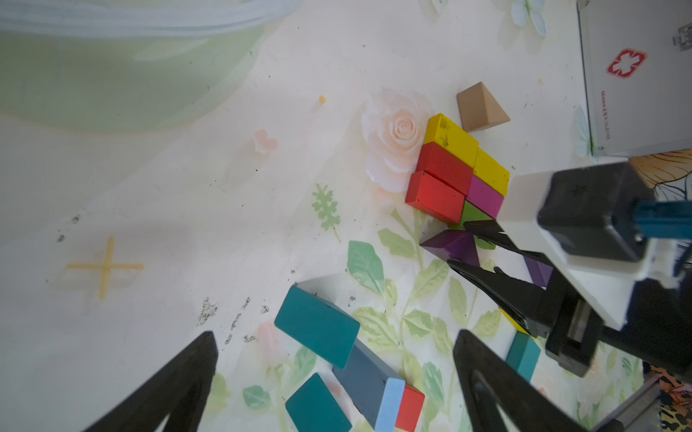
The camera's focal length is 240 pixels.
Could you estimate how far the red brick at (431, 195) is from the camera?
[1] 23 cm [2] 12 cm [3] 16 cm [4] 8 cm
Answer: 1
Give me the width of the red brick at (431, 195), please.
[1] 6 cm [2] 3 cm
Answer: 2
